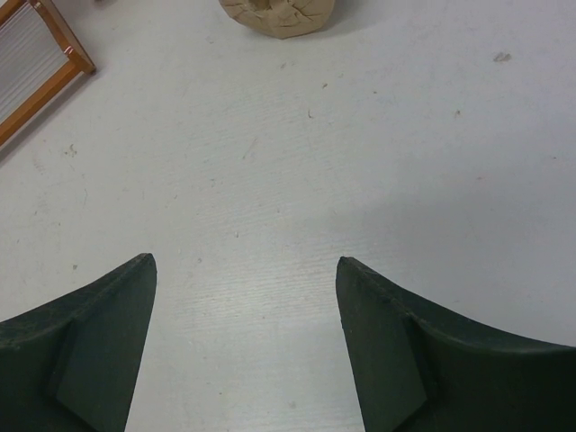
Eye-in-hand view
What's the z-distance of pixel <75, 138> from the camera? 39.6 cm
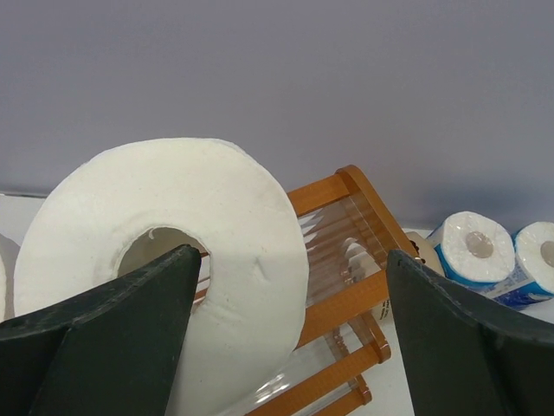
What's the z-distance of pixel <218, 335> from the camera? 14.6 cm
